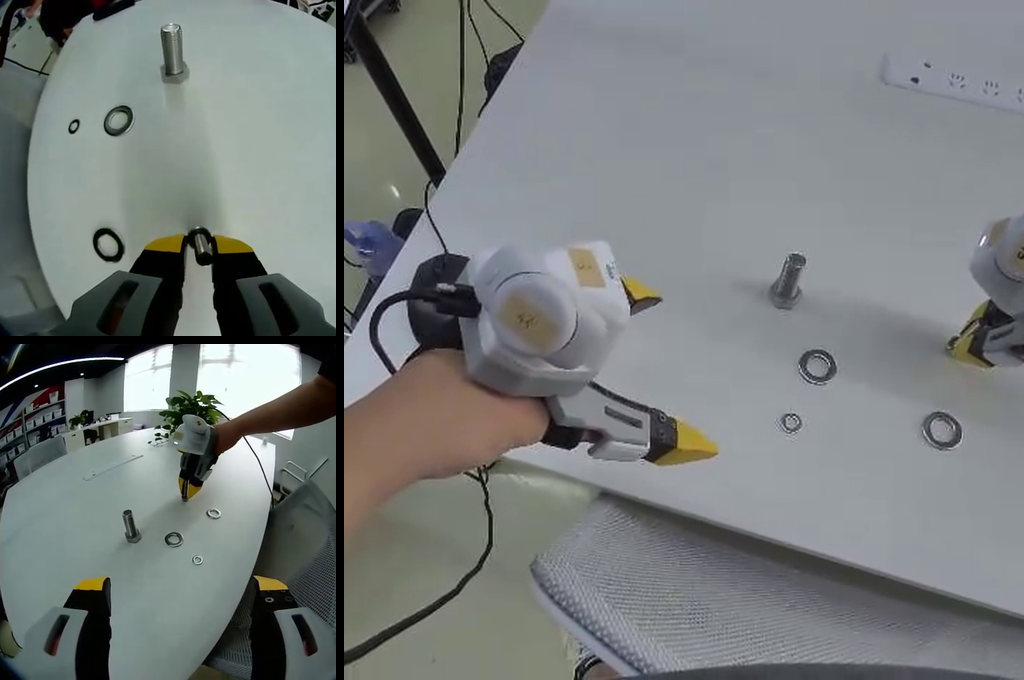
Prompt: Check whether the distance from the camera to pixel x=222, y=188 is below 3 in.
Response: no

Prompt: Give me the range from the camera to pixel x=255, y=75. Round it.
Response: It's about 6 in away.

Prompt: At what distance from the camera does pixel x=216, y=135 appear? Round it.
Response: Close to 6 in.

